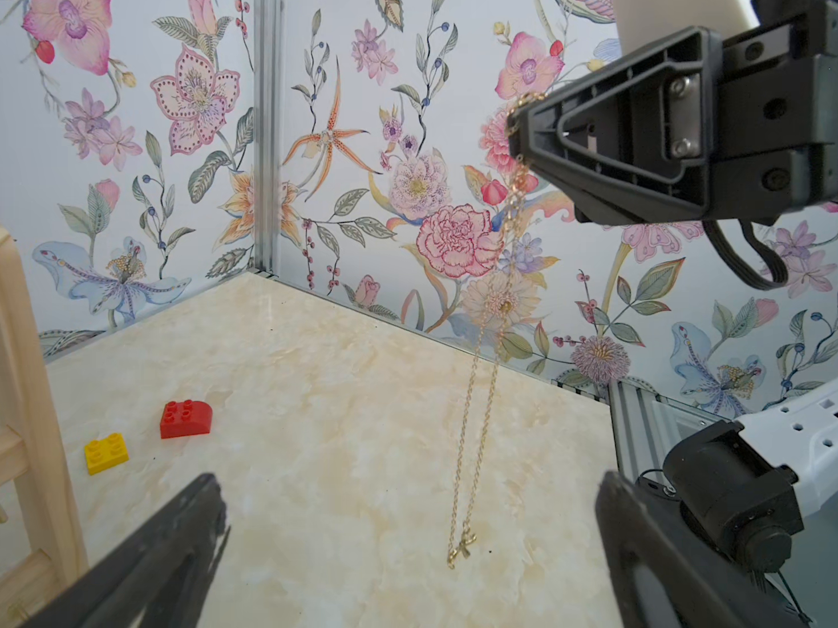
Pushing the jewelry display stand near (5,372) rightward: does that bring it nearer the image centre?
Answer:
Yes
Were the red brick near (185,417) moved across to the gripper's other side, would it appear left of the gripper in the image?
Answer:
No
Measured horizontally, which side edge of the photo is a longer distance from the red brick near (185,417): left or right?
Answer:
Right
